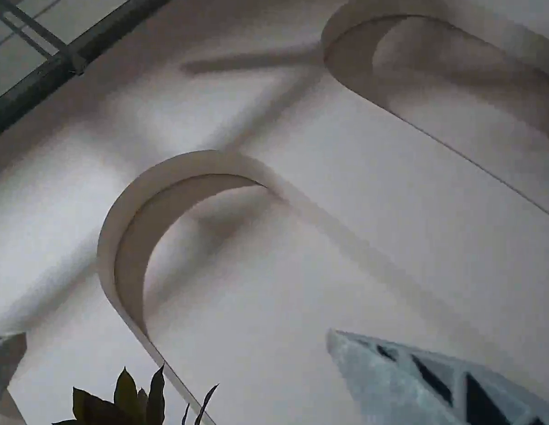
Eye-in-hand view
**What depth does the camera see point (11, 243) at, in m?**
1.689 m

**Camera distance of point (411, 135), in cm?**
175.6 cm

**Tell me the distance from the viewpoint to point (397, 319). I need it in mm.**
1624 mm

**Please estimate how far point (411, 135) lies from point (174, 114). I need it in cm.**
97.9 cm

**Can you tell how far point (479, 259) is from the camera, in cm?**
150.8 cm

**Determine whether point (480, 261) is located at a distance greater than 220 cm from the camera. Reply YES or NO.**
NO

